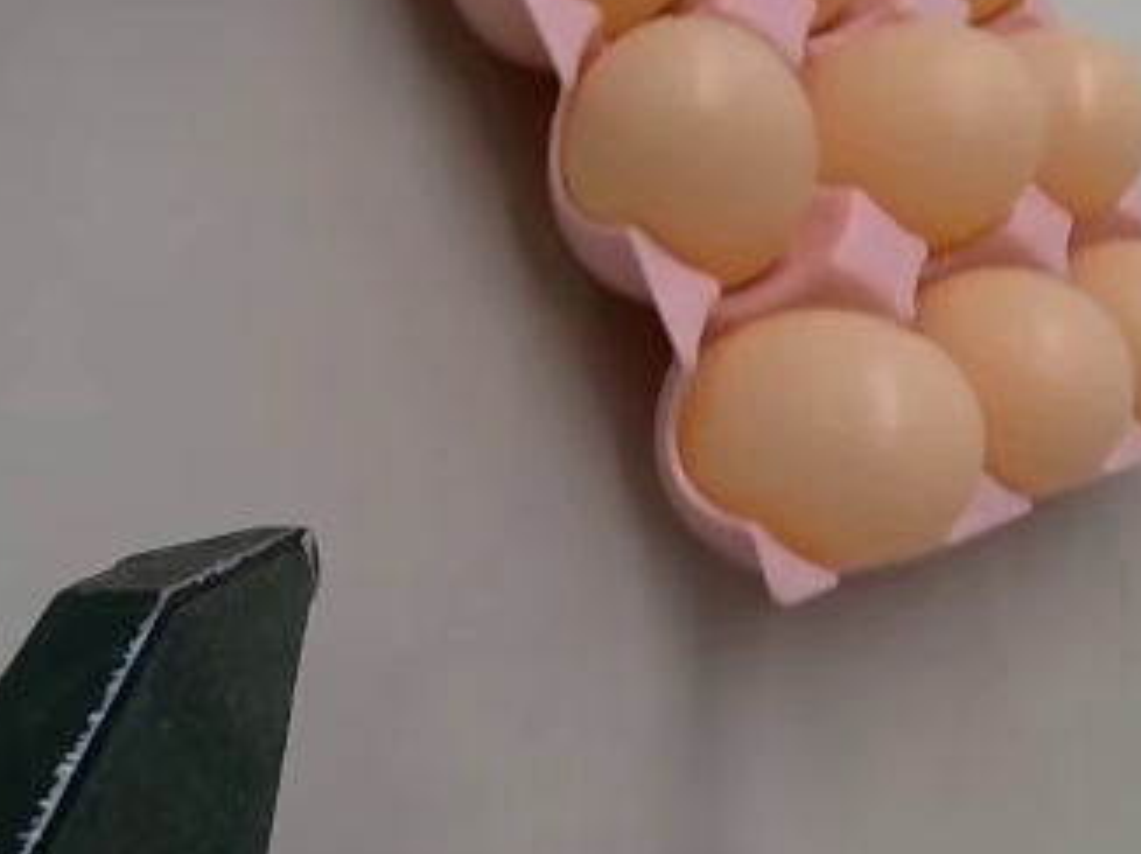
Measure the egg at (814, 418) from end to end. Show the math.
True size ≈ 4.3 cm
Edges: (704, 353), (963, 506)
Size in the image = √((963 - 704)² + (506 - 353)²) = 301 px
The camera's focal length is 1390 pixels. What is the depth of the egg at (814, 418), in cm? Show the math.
Depth = focal length × true size / size in the image = 1390 × 4.3 / 301 = 19.9 cm
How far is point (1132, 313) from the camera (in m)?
0.248
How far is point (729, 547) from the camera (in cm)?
20.1
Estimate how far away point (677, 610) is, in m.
0.209
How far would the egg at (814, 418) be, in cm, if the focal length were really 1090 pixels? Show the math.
Depth = focal length × true size / size in the image = 1090 × 4.3 / 301 = 15.6 cm
